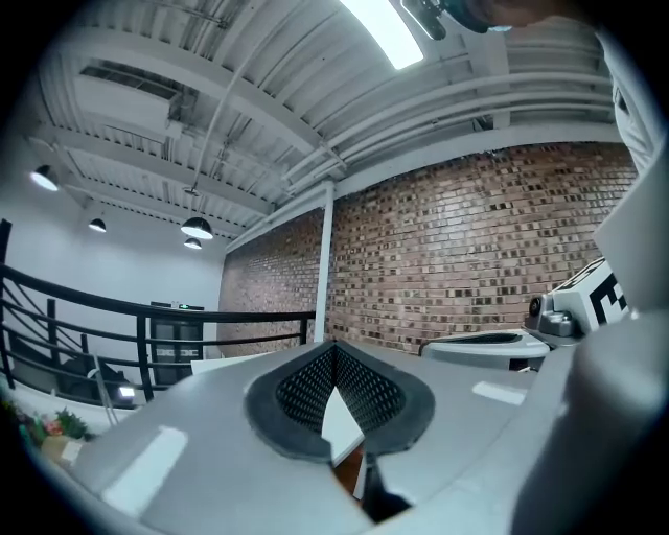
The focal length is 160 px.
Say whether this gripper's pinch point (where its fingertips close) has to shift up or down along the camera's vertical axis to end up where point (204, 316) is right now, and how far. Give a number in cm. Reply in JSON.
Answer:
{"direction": "down", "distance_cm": 31.1}

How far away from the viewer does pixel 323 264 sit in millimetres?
1638

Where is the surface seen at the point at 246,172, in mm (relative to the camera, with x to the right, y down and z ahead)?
(-1432, -1498, 2152)

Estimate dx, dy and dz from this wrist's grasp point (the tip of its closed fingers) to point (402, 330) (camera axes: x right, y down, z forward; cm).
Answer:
(53.9, 47.4, 104.5)

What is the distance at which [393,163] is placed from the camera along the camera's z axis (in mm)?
1495

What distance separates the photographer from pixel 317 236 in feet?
6.822

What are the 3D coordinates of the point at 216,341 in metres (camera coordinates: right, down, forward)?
(-0.899, 0.583, 0.975)

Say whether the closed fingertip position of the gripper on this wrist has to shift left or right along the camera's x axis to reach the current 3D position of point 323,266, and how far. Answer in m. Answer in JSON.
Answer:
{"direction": "left", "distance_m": 0.124}

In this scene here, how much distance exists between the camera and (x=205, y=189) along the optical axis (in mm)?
2126

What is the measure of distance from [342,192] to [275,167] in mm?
1131

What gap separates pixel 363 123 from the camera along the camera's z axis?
3.598 ft

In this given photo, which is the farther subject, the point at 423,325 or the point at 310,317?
the point at 310,317

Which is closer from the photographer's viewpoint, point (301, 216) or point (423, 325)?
point (423, 325)

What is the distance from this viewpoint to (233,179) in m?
2.355

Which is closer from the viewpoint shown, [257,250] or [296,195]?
[296,195]

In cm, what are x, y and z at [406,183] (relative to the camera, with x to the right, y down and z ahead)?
(70.3, -80.7, 137.7)

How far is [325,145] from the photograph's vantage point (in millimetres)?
1339

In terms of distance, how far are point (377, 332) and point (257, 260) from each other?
293.1cm

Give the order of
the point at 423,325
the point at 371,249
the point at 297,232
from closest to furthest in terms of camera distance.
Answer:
the point at 423,325 < the point at 371,249 < the point at 297,232

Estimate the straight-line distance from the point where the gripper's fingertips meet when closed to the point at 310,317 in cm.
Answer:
166.1

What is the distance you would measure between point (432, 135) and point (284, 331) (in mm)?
3098

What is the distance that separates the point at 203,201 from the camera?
3004mm

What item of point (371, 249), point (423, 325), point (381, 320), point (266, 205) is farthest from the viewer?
point (266, 205)

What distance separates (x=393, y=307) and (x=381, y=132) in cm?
159.4

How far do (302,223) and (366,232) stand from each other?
1200mm

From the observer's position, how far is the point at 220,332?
466.8cm

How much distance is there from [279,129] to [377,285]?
5.928 ft
